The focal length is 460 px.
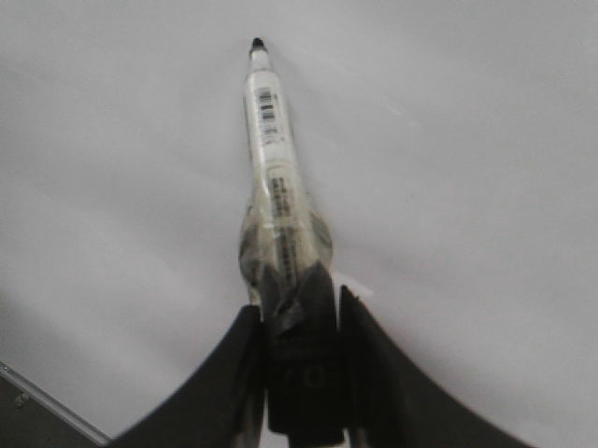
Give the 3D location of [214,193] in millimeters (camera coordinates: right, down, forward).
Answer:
(-40, -10, 225)

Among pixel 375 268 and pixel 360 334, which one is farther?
pixel 375 268

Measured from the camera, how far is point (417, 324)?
0.676 feet

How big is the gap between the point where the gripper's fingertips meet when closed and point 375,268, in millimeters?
93

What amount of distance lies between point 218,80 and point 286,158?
0.069m

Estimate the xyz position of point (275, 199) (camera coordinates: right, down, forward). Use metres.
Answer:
(-0.006, -0.004, 0.130)

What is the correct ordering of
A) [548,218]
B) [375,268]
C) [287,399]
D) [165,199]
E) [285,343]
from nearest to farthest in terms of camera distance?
[287,399] → [285,343] → [548,218] → [375,268] → [165,199]

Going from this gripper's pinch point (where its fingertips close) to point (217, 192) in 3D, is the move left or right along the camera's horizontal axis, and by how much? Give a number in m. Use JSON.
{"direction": "left", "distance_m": 0.042}

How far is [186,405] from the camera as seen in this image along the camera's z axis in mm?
74

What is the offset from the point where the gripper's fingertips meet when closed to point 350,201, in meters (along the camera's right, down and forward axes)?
(0.020, -0.037, 0.079)

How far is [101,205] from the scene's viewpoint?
0.264m

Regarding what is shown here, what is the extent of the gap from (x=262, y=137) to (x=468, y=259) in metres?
0.095

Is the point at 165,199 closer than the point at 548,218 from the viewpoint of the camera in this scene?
No

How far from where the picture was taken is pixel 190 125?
0.215 metres

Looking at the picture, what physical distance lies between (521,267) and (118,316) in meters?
0.242

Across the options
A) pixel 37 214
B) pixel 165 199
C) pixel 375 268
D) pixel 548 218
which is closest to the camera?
pixel 548 218

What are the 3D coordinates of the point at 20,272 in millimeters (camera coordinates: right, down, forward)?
(-195, 42, 328)

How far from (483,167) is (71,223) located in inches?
9.24

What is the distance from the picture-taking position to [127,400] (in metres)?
0.341

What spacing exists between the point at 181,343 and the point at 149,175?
0.111m

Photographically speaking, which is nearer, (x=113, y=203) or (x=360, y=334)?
(x=360, y=334)

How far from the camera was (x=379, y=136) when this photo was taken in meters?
0.179

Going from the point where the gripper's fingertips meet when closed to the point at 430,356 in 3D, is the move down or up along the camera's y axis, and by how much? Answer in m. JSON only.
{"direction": "down", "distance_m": 0.033}

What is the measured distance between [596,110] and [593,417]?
0.125 metres

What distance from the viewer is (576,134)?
152 mm

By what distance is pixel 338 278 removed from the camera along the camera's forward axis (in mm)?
215

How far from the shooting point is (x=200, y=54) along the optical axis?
0.648 feet
